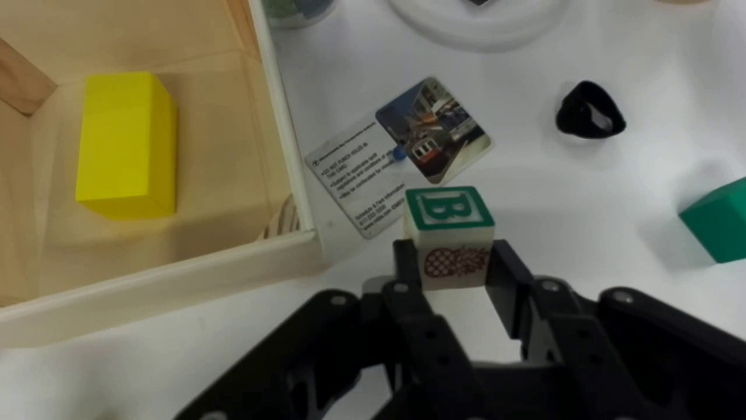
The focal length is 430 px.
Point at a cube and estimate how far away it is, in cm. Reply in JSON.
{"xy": [449, 236], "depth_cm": 15.6}
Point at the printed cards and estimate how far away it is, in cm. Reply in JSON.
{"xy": [433, 129], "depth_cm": 22.6}
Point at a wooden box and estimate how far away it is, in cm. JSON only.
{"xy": [168, 285], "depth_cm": 14.9}
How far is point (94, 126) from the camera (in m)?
0.184
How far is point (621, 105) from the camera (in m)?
0.236
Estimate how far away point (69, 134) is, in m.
0.217
